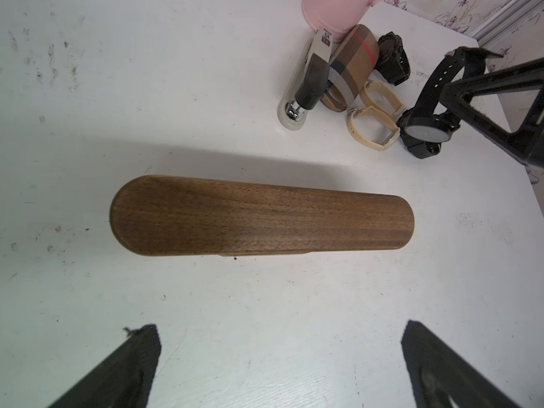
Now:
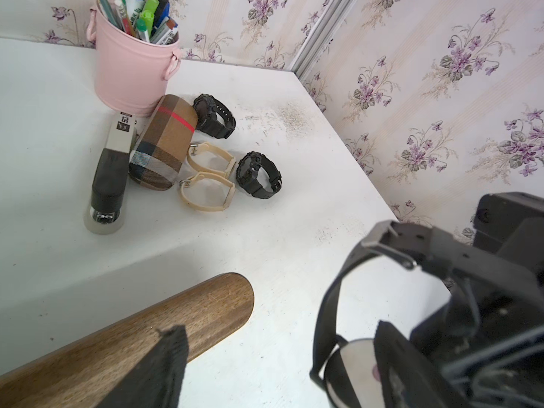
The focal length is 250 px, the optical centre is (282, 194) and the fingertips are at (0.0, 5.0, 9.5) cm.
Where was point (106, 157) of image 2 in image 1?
[315, 60]
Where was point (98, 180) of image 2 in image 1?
[308, 76]
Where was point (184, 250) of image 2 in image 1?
[340, 170]
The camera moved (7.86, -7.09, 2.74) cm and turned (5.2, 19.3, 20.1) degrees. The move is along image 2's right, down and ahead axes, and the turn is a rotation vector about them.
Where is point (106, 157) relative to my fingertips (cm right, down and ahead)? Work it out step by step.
Match in image 1: (315, 60)
Lens distortion: small
With the camera's turn undone = (315, 60) rotated by (-5.2, -19.3, -20.1) degrees = (187, 94)
Disparity in x = 187 − 106 = 81 px
Pixels from centre = 187 − 282 = -95 px
Depth = (focal length × move right − pixels from centre × move ahead) / disparity = (250 × 7.86 − (-95) × 2.74) / 81 = (1965 − (-260.3)) / 81 = 2225.3 / 81 = 27.5 cm
Right of the camera ≈ -19.5 cm
Down from the camera ≈ -3.8 cm
Offset = (right, down, depth) − fingertips = (-19.5, -3.8, 27.5) − (0.0, 5.0, 9.5) = (-19.5, -8.8, 18.0) cm
Is that point where the fingertips would close? no
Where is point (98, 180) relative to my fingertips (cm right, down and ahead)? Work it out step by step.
Match in image 1: (308, 76)
Lens distortion: small
With the camera's turn undone = (308, 76) rotated by (-5.2, -19.3, -20.1) degrees = (186, 111)
Disparity in x = 186 − 98 = 88 px
Pixels from centre = 186 − 282 = -96 px
Depth = (focal length × move right − pixels from centre × move ahead) / disparity = (250 × 7.86 − (-96) × 2.74) / 88 = (1965 − (-263.04)) / 88 = 2228.04 / 88 = 25.3 cm
Right of the camera = (x − centre x) × depth / focal length = (98 − 282) × 25.3 / 250 = -18.6 cm
Down from the camera = (y − centre y) × depth / focal length = (180 − 194) × 25.3 / 250 = -1.4 cm
Offset = (right, down, depth) − fingertips = (-18.6, -1.4, 25.3) − (0.0, 5.0, 9.5) = (-18.6, -6.4, 15.8) cm
Is that point where the fingertips would close? no
